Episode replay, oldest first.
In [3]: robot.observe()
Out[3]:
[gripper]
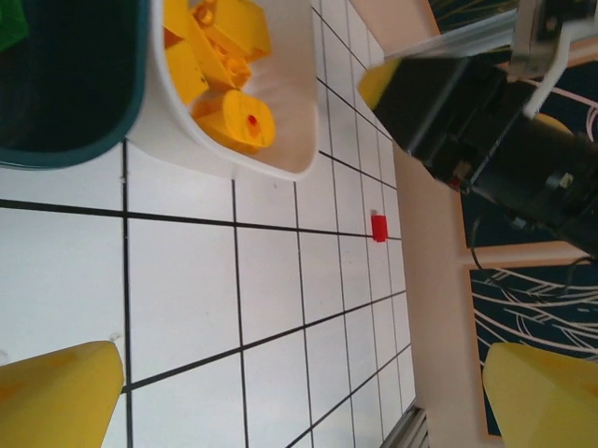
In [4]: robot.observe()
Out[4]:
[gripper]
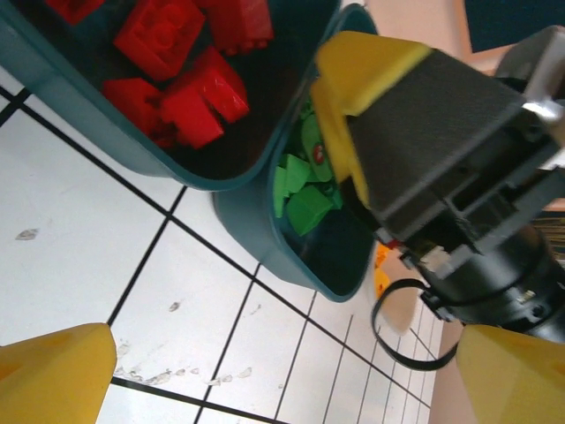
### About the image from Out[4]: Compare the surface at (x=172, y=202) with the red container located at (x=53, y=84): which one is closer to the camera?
red container located at (x=53, y=84)

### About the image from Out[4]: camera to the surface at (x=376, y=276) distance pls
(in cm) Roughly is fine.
42

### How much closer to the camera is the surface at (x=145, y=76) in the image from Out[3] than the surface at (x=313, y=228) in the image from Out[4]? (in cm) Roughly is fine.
20

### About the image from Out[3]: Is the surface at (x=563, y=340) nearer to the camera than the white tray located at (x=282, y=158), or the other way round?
white tray located at (x=282, y=158)

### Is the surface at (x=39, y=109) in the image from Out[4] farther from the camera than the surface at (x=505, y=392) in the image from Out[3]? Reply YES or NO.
YES

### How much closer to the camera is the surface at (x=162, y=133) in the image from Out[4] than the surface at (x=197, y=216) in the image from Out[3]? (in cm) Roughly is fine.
7

